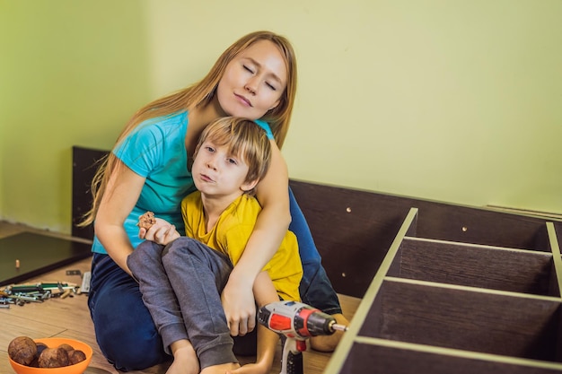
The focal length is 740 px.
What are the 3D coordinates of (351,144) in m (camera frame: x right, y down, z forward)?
(0.23, -0.14, 2.38)

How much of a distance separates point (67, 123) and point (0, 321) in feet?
3.30

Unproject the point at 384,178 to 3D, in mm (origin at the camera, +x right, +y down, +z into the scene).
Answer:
(329, -29, 2359)

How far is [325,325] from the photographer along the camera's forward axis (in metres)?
1.46

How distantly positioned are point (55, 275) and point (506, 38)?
1619 millimetres

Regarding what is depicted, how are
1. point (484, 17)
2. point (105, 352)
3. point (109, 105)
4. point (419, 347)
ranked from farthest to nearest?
point (109, 105), point (484, 17), point (105, 352), point (419, 347)

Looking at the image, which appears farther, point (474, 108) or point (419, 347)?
point (474, 108)

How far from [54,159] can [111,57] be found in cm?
49

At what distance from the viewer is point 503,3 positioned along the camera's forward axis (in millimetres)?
2123

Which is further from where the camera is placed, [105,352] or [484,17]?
[484,17]

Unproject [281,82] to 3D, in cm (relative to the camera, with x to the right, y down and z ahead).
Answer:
(0, -28, 201)

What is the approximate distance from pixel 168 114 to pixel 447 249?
842mm

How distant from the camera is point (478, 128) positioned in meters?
2.22

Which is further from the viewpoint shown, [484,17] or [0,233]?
[0,233]

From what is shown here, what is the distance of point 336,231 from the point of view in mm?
2428

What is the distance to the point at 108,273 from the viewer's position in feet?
6.63

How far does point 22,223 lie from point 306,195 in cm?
128

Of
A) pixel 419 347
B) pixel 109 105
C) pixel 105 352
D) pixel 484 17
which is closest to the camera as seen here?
pixel 419 347

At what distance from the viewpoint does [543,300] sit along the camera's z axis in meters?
1.33

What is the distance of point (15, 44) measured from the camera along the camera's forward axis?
287 cm

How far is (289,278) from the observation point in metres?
1.99

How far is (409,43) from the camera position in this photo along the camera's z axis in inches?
88.2

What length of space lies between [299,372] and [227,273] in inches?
12.8
